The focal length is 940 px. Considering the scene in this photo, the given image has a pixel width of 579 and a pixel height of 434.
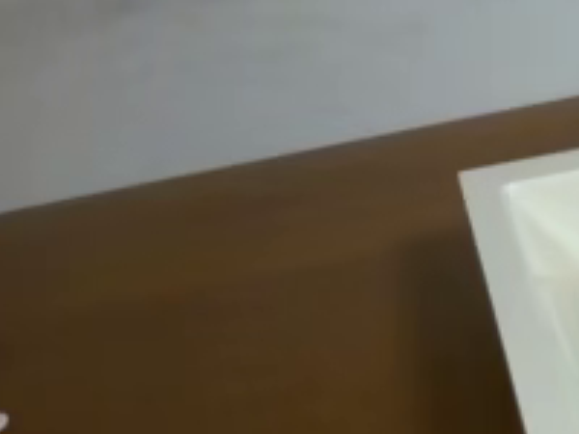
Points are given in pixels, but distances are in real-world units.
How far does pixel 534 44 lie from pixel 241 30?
0.601 ft

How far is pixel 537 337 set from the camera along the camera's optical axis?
1.028 ft

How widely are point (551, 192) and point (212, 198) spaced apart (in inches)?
9.92

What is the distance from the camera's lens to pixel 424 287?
44.6cm

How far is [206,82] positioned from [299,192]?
0.326ft

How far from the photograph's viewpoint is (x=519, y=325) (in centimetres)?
32.0

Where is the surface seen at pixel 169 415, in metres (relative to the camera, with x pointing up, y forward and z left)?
(-0.086, 0.411, 0.051)

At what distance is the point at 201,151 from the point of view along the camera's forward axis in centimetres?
63.5

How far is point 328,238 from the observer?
0.514 metres

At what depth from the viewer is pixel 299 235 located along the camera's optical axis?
526 millimetres

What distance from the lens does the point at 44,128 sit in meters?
0.636

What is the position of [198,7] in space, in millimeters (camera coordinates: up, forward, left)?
(129, 593, 54)

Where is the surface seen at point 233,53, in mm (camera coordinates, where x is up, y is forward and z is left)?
(102, 604, 34)

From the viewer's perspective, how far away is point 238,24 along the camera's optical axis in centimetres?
59.5

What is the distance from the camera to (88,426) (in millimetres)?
420
